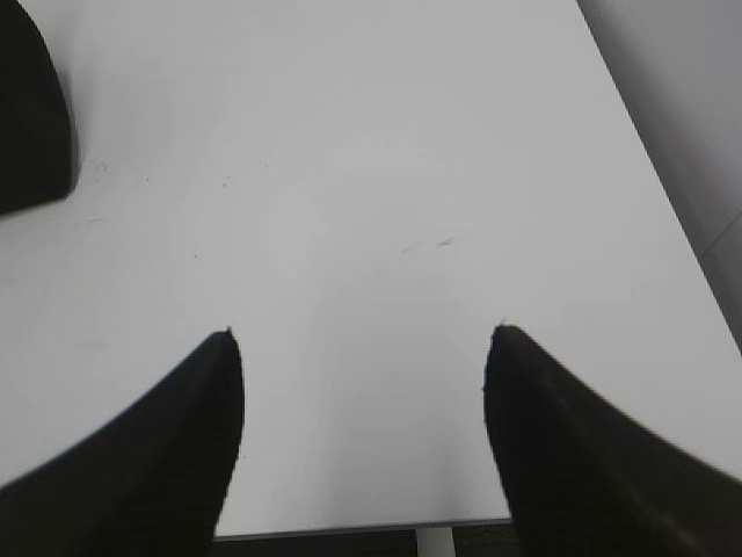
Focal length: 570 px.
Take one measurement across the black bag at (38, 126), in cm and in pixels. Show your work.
True span ≈ 12.9 cm
Opposite edges: (38, 31), (38, 203)
Span in the image = 203 - 31 = 172 px
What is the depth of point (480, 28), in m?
0.534
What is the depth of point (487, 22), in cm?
53.8
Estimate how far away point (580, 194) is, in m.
0.434
